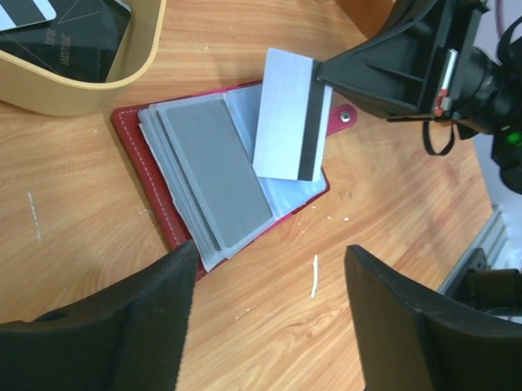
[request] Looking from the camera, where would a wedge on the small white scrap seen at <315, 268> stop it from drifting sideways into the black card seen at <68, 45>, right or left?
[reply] left
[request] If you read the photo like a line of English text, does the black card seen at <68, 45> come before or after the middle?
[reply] before
